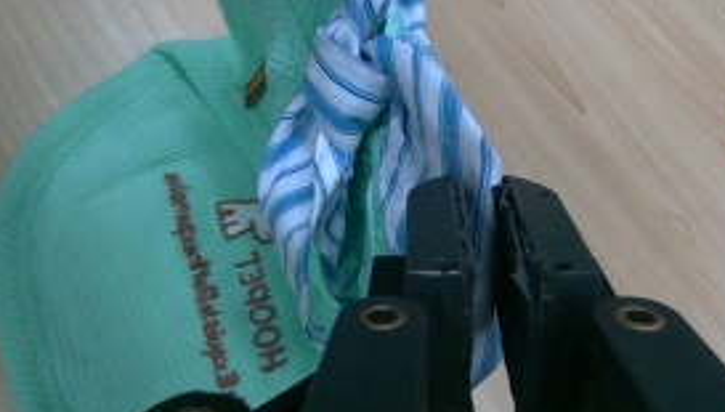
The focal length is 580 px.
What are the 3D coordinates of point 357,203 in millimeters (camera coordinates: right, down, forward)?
(-1, -1, 110)

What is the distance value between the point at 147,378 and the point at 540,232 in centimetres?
17.1

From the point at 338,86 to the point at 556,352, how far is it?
2.21 inches

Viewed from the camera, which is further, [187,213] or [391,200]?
[187,213]

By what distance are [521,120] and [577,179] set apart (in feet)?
0.127

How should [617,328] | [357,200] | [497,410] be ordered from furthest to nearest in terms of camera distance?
1. [497,410]
2. [357,200]
3. [617,328]

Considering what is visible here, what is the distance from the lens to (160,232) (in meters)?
0.225

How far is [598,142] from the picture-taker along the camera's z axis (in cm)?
27.4

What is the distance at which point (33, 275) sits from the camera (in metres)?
0.215

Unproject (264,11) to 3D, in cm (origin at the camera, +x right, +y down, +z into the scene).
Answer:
(-2.3, -4.6, 14.0)

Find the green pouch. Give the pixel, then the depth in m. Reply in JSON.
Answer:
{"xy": [118, 309], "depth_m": 0.214}

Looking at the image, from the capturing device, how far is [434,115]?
9.0 cm

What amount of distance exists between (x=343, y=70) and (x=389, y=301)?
45 mm

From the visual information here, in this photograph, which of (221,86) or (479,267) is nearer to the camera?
(479,267)

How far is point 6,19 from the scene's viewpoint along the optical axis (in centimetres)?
24.9

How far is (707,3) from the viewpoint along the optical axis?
322 millimetres

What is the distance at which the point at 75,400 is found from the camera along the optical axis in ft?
0.665

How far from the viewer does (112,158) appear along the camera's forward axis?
0.756 ft
